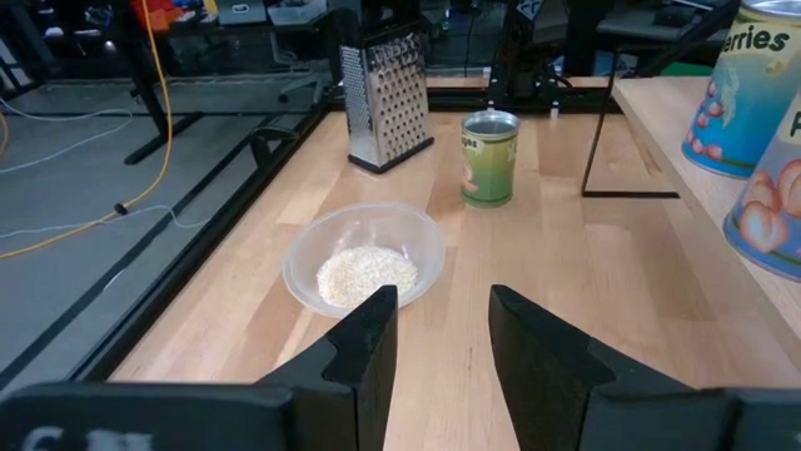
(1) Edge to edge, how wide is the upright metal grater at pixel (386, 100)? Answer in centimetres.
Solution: 12.1 centimetres
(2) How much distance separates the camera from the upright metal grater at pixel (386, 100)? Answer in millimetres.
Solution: 552 millimetres
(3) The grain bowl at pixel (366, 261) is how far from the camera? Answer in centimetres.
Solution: 43.3 centimetres
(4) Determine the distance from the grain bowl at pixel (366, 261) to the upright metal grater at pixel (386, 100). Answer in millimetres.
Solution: 241 millimetres
